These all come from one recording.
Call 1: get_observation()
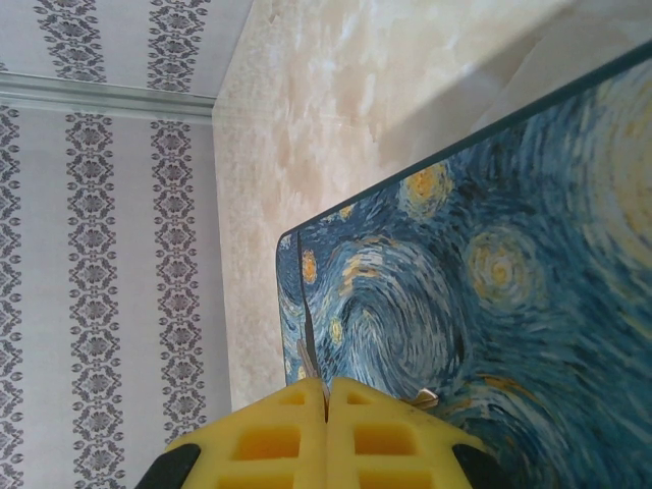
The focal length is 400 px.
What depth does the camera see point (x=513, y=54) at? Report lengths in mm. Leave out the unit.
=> 150
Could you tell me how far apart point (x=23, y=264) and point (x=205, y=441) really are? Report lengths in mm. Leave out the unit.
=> 721
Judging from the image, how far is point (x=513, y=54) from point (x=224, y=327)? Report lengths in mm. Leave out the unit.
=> 680
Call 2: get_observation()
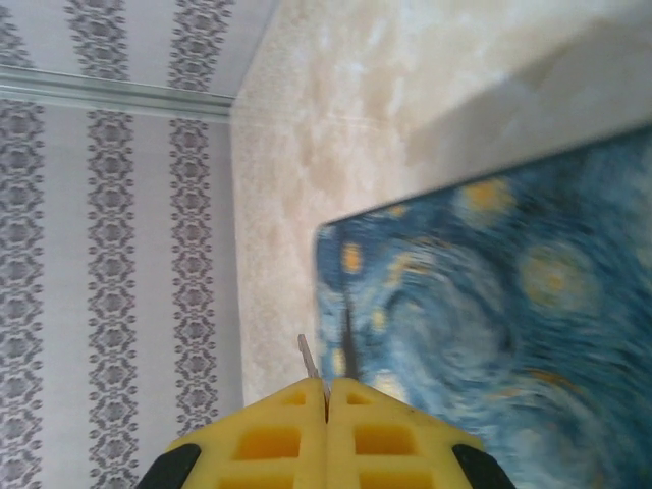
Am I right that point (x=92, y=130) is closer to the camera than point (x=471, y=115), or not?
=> no
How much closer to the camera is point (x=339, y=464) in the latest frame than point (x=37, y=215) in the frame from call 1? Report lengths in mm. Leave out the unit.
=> 580
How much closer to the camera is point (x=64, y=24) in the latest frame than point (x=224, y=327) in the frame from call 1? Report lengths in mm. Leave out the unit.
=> 196
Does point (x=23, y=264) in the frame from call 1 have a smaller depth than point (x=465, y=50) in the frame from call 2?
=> no
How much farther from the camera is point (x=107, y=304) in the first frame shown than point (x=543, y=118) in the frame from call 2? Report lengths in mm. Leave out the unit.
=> 504
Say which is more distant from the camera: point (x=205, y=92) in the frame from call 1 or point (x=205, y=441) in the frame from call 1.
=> point (x=205, y=92) in the frame from call 1
